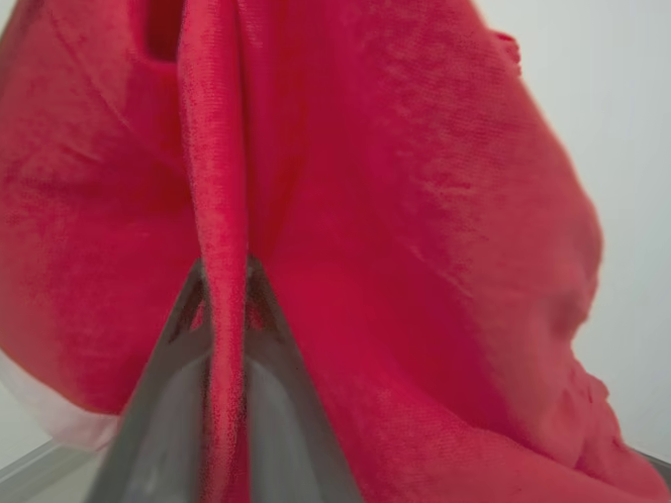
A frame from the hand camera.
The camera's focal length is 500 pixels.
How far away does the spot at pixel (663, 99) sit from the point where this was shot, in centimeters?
51.9 centimeters, roughly.
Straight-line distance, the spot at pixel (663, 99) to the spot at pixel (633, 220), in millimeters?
Estimated: 126 millimeters.
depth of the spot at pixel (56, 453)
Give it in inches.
Looks like 27.3 inches.
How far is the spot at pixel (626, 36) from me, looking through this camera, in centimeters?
Somewhere near 51.7 centimeters.
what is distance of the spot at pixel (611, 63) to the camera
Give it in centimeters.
Depth: 53.3 centimeters.
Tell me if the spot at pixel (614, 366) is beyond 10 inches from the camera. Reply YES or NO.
YES.
